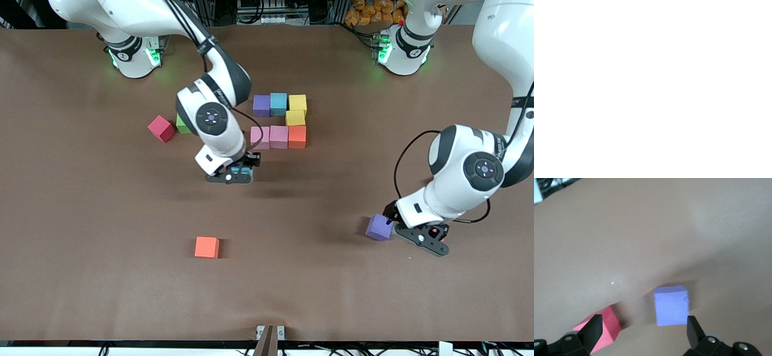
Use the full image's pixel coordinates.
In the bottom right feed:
I'd like the distance from the camera to the spot at (710, 247). Answer in meters. No need to be exact. Answer in a sentence.
The spot at (710, 247) sits 0.31 m from the camera.
Now find how far the spot at (697, 201) is from the purple block at (670, 305). Answer in meters. No need to be exact. Answer in a sentence.
The purple block at (670, 305) and the spot at (697, 201) sit about 0.23 m from each other.
Measure how far the spot at (736, 262) and the spot at (710, 247) are from each other. Answer in meters. No need to be exact. Answer in a sentence.
Measured point to point, the spot at (736, 262) and the spot at (710, 247) are 0.07 m apart.
Of the spot at (729, 258) and the purple block at (670, 305), which has the smaller depth? Answer in a sentence.
Comparing how far the spot at (729, 258) and the purple block at (670, 305) are from the camera, the nearer is the purple block at (670, 305).
In this picture, how far from the camera is the spot at (678, 277) in meters? No need to be exact. Answer in a sentence.
Looking through the camera, the spot at (678, 277) is about 0.32 m away.
At what distance from the camera does the spot at (697, 201) appear in meters? No need to be exact. Answer in a sentence.
Relative to the camera, the spot at (697, 201) sits at a depth of 0.31 m.
